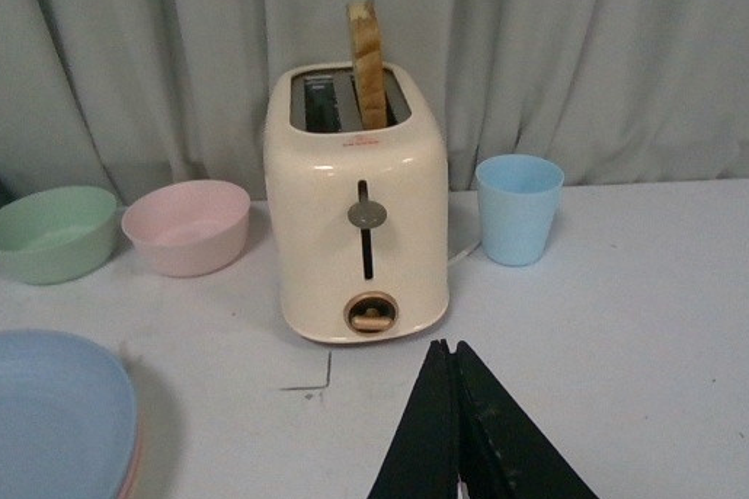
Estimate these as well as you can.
the depth at the blue plate (centimetres)? Format: JSON -> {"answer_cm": 39.0}
i wonder if the cream toaster is wider than 20 centimeters
Format: JSON -> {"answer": false}
how far is it the blue plate seen at (23, 415) to the cream toaster seen at (357, 197)
(in centimetres) Format: JSON -> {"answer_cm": 27.1}
How much distance separates the camera from the cream toaster (centimetres)? Format: JSON -> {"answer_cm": 38.2}
